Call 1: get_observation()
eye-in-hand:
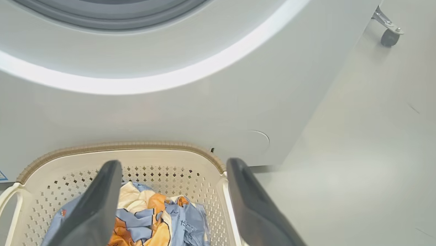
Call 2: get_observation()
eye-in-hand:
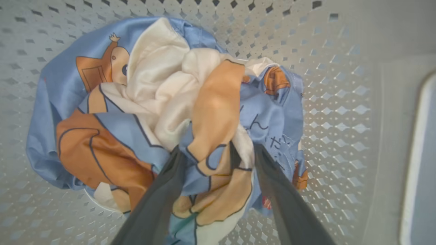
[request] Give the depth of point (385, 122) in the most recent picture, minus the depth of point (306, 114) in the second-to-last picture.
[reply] -24.6 cm
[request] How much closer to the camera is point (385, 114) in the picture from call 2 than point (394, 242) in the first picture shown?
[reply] 31.3 cm
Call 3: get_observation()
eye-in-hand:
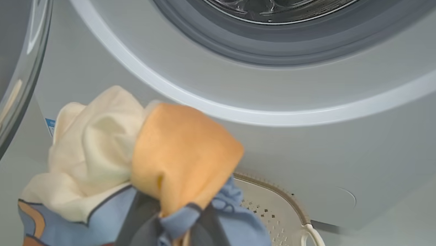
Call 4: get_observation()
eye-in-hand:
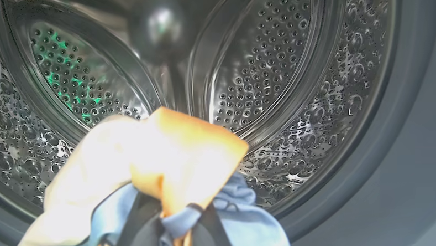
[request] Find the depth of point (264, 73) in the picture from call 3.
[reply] approximately 29.6 cm
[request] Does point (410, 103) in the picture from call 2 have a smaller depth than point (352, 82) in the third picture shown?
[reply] yes
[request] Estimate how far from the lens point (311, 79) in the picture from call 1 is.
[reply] approximately 35.0 cm
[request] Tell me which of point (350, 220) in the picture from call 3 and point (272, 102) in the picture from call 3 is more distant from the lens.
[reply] point (350, 220) in the picture from call 3
